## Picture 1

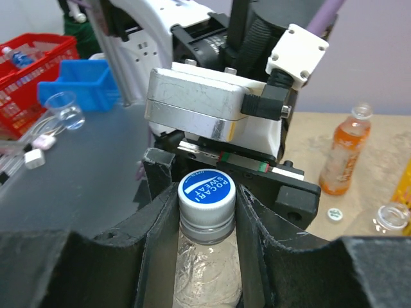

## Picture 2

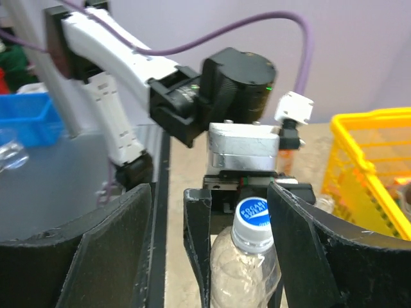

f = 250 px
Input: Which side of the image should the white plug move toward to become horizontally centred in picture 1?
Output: right
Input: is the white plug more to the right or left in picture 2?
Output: right
